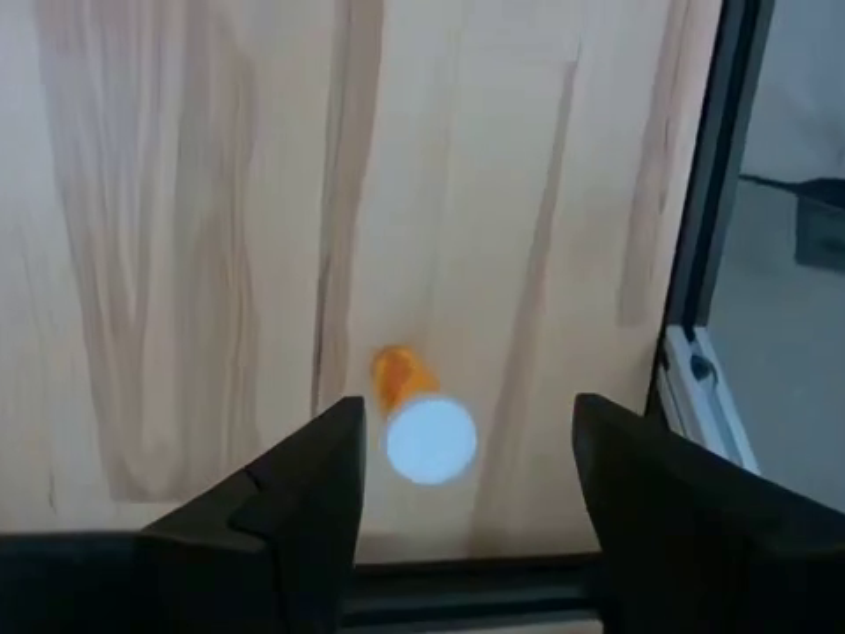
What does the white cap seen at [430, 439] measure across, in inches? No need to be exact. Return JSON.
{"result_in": 1}
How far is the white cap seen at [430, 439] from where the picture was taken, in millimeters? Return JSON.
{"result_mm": 167}
